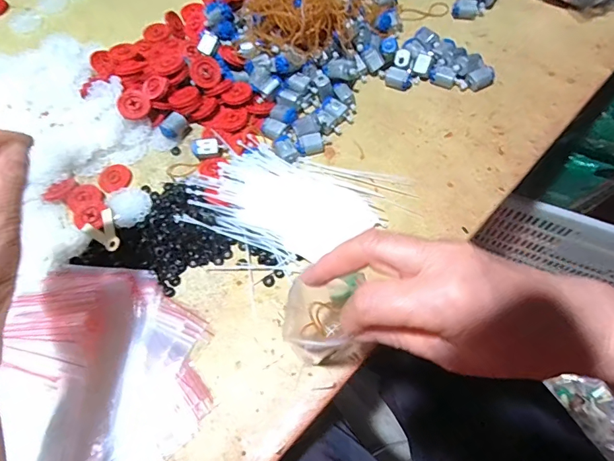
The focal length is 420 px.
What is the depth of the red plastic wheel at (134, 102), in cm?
44.2
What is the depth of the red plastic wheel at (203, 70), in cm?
45.5
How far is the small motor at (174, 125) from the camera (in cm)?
44.8
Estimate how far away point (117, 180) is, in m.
0.430
